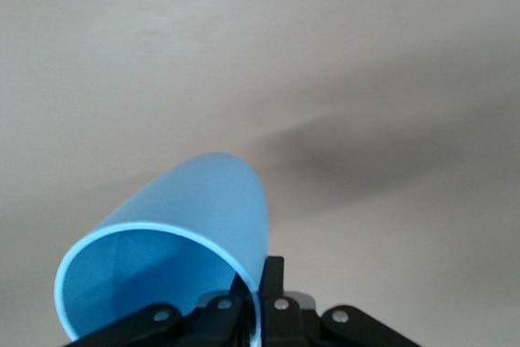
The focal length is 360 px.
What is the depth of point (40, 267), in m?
0.426
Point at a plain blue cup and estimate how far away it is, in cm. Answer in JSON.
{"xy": [175, 245], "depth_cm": 19.8}
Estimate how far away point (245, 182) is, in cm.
18.4
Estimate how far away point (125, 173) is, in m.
0.383
